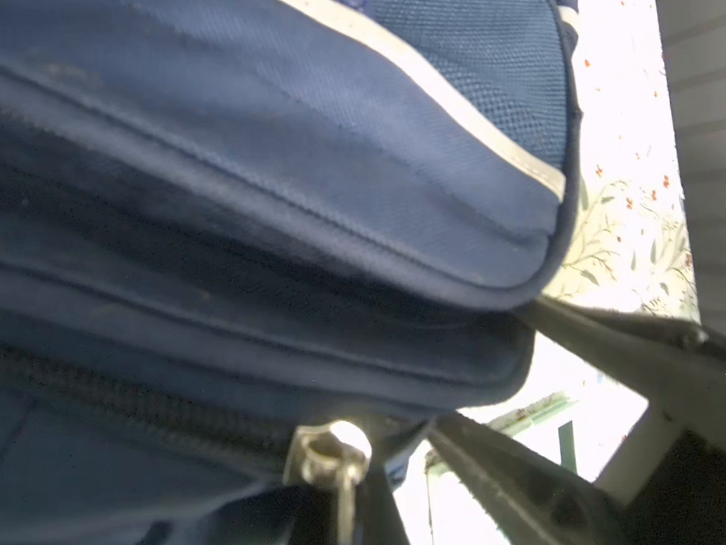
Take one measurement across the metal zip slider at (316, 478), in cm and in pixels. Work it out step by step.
Physical span: about 1.3 cm
Edges: (284, 472), (355, 487)
Span in the image = sqrt((355 - 284)^2 + (487 - 472)^2) = 73 px
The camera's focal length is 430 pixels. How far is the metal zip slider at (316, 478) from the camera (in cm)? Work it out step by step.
Distance from the camera = focal length * physical span / span in the image = 430 * 1.3 / 73 = 7.7 cm
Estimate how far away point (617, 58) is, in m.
0.44
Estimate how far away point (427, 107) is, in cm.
9.1
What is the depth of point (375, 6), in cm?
9.2
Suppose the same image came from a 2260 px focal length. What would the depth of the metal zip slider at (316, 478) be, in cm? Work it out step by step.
Distance from the camera = focal length * physical span / span in the image = 2260 * 1.3 / 73 = 40.2 cm
